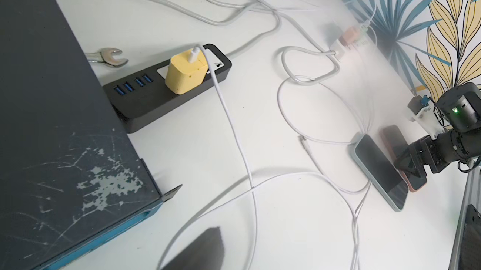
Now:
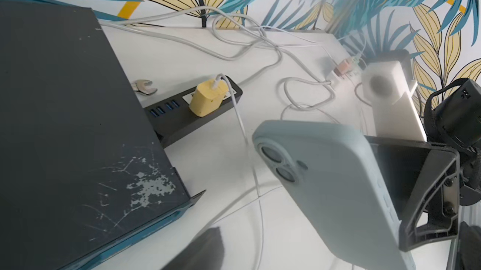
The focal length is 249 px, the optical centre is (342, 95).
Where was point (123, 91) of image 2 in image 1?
[75, 64]
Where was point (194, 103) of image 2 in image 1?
[170, 78]
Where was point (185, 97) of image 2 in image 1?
[160, 70]
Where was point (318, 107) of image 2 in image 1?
[320, 81]
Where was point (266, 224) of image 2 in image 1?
[257, 216]
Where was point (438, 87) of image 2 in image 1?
[453, 60]
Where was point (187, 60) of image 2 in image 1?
[167, 24]
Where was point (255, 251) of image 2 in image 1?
[244, 248]
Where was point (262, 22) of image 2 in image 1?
out of view
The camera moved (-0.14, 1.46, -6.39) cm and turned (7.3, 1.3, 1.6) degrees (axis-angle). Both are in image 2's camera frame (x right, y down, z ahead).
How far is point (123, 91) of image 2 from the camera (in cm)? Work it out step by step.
Same point in image 1: (75, 64)
Lens distortion: small
Without the rotation = (75, 64) rotated by (-7.3, -1.3, -1.6) degrees = (64, 103)
Parallax in x = 64 - 123 = -59 px
Pixels from centre = 64 - 342 = -278 px
Depth = (focal length * move right - pixels from centre * move ahead) / parallax = (249 * (-0.14) - (-278) * (-6.39)) / (-59) = (-34.86 - 1776.42) / (-59) = -1811.28 / (-59) = 30.7 cm
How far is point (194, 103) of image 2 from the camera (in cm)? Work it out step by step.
Same point in image 1: (170, 78)
Lens distortion: small
Without the rotation = (170, 78) rotated by (-7.3, -1.3, -1.6) degrees = (161, 115)
Parallax in x = 161 - 194 = -33 px
Pixels from centre = 161 - 342 = -181 px
Depth = (focal length * move right - pixels from centre * move ahead) / parallax = (249 * (-0.14) - (-181) * (-6.39)) / (-33) = (-34.86 - 1156.59) / (-33) = -1191.45 / (-33) = 36.1 cm
